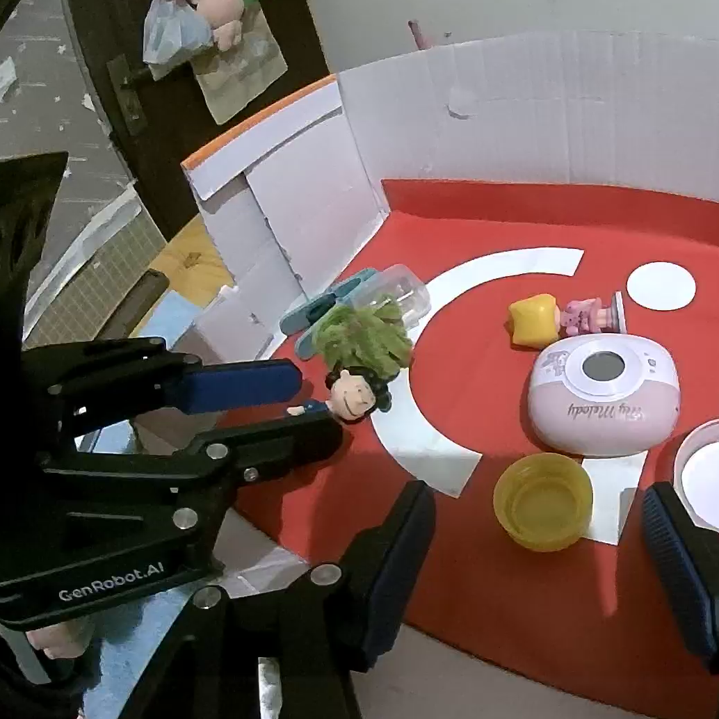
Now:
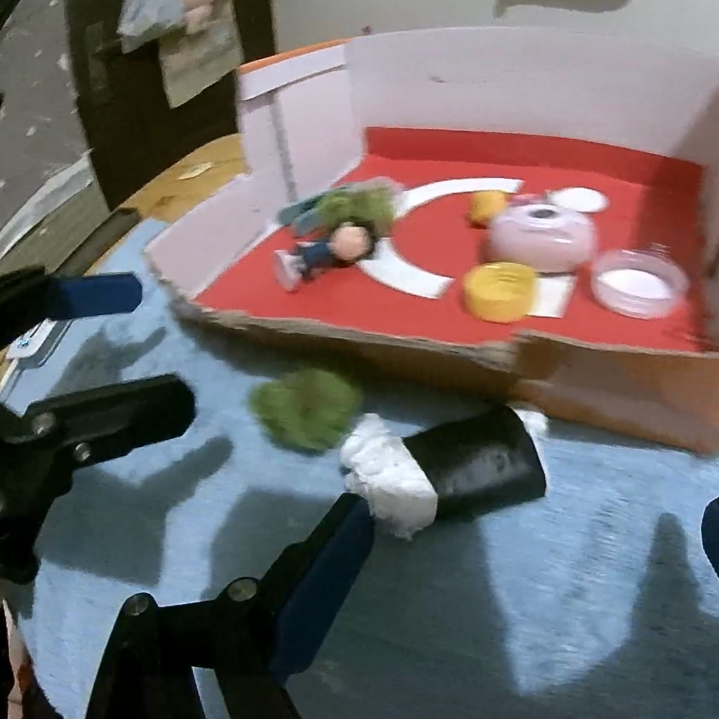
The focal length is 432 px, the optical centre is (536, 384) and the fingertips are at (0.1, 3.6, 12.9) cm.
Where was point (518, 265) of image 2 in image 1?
[567, 461]
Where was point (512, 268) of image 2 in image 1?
[558, 469]
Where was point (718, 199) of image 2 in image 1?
out of view
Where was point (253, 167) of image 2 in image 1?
[237, 275]
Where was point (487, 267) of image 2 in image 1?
[525, 461]
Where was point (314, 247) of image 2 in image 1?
[307, 410]
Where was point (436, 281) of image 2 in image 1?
[462, 463]
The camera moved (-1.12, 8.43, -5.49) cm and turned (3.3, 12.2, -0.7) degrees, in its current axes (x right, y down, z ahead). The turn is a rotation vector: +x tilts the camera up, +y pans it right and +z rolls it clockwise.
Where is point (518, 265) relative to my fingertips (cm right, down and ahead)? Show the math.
Same point in image 1: (567, 461)
Lens distortion: small
Without the rotation = (567, 461) rotated by (-3.3, -12.2, 0.7) degrees = (473, 488)
Parallax in y = 488 - 265 = 223 px
Pixels from centre = 488 - 384 = 104 px
Depth = (focal length * move down - pixels from centre * move ahead) / parallax = (432 * 8.43 - 104 * (-5.49)) / 223 = (3641.76 - (-570.96)) / 223 = 4212.72 / 223 = 18.9 cm
Right of the camera = (x - centre x) * depth / focal length = (518 - 536) * 18.9 / 432 = -0.8 cm
Down from the camera = (y - centre y) * depth / focal length = (265 - 384) * 18.9 / 432 = -5.2 cm
Offset = (right, down, depth) - fingertips = (-0.8, -5.2, 18.9) - (0.1, 3.6, 12.9) = (-0.9, -8.8, 6.0) cm
Is that point where the fingertips would close? no
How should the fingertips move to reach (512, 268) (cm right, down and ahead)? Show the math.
Same point in image 1: (558, 469)
Lens distortion: small
Without the rotation = (558, 469) rotated by (-3.3, -12.2, 0.7) degrees = (464, 496)
Parallax in y = 496 - 268 = 228 px
Pixels from centre = 496 - 384 = 112 px
Depth = (focal length * move down - pixels from centre * move ahead) / parallax = (432 * 8.43 - 112 * (-5.49)) / 228 = (3641.76 - (-614.88)) / 228 = 4256.64 / 228 = 18.7 cm
Right of the camera ≈ -1.1 cm
Down from the camera ≈ -5.2 cm
Offset = (right, down, depth) - fingertips = (-1.1, -5.2, 18.7) - (0.1, 3.6, 12.9) = (-1.2, -8.8, 5.8) cm
Is that point where the fingertips would close? no
